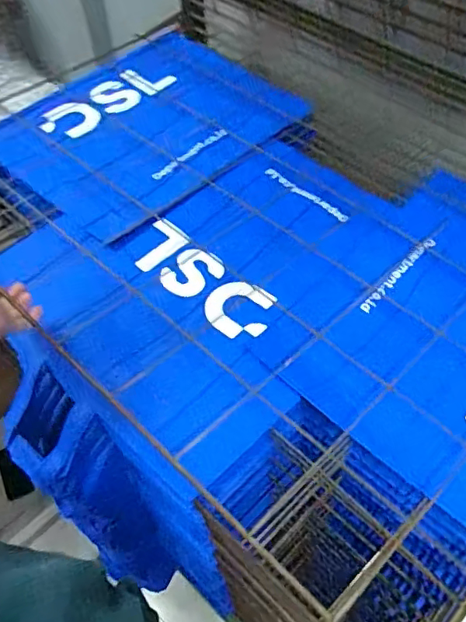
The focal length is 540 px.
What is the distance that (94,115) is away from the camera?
1.003 metres

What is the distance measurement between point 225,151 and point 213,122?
56 millimetres

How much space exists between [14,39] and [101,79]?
3.475ft

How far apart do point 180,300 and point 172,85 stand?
0.512m

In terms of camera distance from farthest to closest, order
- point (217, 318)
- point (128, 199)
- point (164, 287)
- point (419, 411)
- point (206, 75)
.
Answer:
point (206, 75) → point (128, 199) → point (164, 287) → point (217, 318) → point (419, 411)

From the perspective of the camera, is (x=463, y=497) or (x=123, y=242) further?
(x=123, y=242)

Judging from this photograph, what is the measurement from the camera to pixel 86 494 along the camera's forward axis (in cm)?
73.2

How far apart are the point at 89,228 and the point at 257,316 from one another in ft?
0.967

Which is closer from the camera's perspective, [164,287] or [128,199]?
[164,287]

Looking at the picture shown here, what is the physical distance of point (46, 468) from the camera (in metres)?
0.704

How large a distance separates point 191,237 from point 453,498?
491mm

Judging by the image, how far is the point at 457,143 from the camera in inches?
32.88

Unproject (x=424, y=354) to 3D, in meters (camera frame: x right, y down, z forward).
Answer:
(0.227, 0.051, 0.622)

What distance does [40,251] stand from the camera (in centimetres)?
78.2

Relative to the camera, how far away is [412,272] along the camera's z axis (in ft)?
2.334

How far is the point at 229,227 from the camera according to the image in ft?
2.603

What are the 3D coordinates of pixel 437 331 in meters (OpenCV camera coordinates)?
(0.249, 0.026, 0.641)

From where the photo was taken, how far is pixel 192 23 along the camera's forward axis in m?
1.128

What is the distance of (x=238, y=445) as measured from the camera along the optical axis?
1.966 feet

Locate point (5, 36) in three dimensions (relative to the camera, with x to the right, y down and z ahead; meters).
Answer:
(-0.746, -0.893, 1.901)

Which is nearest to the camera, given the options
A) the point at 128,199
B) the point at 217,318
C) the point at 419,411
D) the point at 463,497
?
the point at 463,497

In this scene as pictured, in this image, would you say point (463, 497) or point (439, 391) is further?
point (439, 391)

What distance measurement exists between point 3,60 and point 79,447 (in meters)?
1.695
